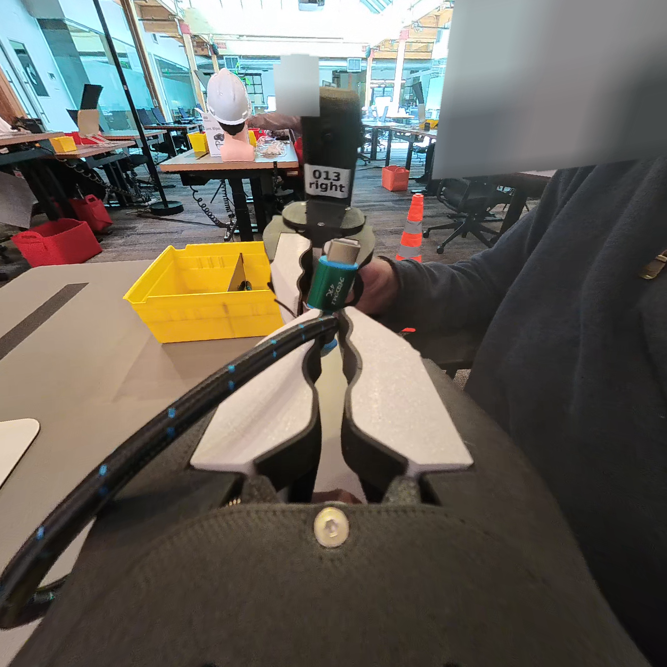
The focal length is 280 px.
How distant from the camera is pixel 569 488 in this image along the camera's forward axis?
0.21 metres

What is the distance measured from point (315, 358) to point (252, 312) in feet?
1.30

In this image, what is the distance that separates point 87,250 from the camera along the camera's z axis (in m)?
2.37

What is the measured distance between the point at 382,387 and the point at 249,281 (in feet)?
2.01

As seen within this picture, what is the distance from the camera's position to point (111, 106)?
4938 millimetres

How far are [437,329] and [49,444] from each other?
528 millimetres

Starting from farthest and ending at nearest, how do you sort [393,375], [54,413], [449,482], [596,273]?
[54,413] → [596,273] → [393,375] → [449,482]

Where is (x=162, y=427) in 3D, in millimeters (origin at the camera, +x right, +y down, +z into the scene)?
(-36, 20, 59)

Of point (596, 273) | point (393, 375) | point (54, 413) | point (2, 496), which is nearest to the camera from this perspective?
point (393, 375)

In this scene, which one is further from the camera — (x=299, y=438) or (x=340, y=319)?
(x=340, y=319)

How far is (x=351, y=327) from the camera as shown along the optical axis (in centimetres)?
11.1

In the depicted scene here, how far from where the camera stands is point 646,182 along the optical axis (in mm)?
238

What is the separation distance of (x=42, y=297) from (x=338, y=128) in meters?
0.78

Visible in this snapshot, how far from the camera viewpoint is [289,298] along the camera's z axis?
0.18 metres

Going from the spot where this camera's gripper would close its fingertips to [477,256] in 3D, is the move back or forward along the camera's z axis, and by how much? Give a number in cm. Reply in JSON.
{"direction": "forward", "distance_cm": 28.1}

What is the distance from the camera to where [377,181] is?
4.81 meters

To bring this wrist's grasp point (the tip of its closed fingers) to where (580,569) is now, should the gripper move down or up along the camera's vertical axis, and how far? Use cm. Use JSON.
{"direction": "down", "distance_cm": 5.0}

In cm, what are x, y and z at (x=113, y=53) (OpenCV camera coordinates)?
(-187.6, -239.2, 238.9)

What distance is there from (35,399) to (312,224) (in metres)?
0.49

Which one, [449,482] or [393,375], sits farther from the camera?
[393,375]

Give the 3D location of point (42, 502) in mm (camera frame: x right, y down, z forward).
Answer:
(-313, 181, 301)

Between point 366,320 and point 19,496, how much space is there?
44.3 centimetres

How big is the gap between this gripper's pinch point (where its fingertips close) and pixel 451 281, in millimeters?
292

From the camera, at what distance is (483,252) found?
0.42m

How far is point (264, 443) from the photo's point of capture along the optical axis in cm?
6.7

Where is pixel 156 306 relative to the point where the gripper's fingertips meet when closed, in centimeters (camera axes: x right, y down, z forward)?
(-27.7, -3.1, 29.4)

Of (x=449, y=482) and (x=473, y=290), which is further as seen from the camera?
(x=473, y=290)
